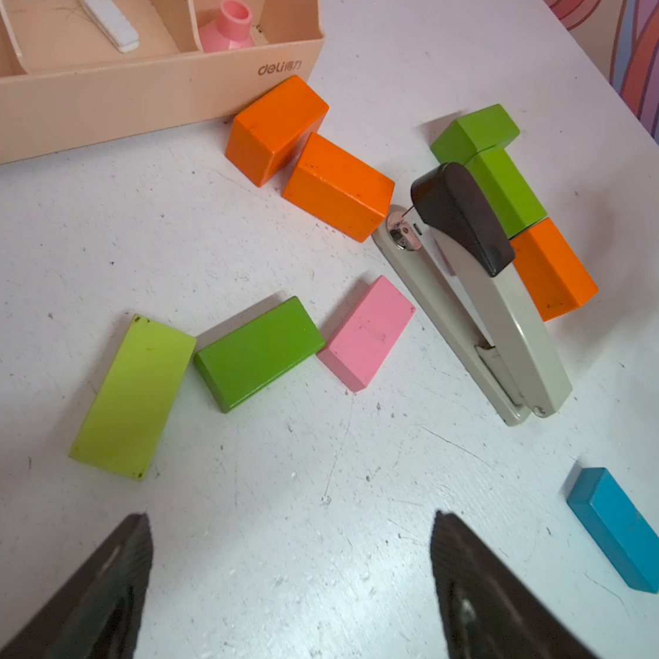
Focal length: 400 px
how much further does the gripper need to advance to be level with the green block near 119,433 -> Approximately 5.8 cm.
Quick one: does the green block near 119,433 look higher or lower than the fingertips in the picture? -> Higher.
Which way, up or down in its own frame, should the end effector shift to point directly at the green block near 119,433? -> Down.
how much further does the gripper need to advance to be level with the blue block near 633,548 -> Approximately 8.2 cm.
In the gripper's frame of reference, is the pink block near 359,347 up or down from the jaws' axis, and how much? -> Down: 2.1 cm.
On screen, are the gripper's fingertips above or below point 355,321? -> Below.
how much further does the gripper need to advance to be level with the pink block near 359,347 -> Approximately 11.6 cm.
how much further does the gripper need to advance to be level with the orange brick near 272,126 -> Approximately 17.9 cm.
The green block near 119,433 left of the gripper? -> Yes.
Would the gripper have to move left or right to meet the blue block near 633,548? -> Right!
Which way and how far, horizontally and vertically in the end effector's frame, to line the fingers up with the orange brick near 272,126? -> Left: 0.9 cm; up: 7.6 cm.
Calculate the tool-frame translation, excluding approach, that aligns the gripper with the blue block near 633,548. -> Right: 19.8 cm; down: 12.6 cm.
